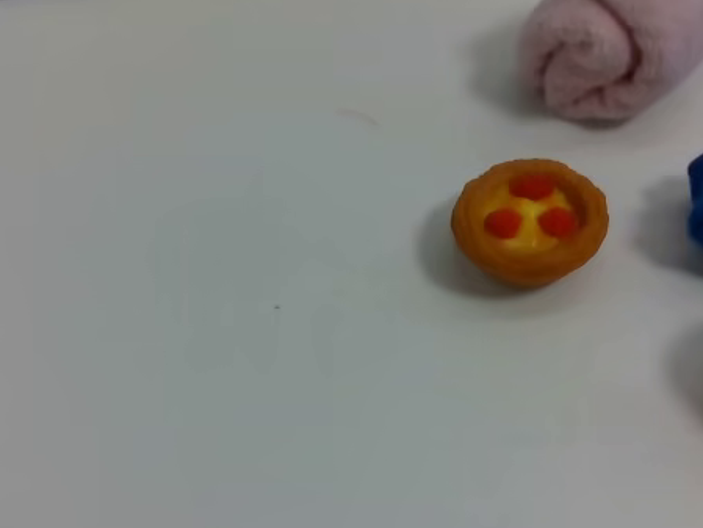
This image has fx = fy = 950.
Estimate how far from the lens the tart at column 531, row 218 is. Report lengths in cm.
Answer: Roughly 46.1 cm from the viewpoint.
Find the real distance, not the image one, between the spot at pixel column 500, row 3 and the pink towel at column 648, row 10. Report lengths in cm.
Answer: The distance is about 16.3 cm.
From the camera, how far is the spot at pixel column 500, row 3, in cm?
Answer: It's roughly 63.2 cm from the lens.
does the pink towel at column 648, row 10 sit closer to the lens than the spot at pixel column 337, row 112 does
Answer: Yes
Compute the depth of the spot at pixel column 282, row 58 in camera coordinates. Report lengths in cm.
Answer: It's about 61.0 cm away.
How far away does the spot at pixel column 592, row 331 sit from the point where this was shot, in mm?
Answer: I'd estimate 455 mm.
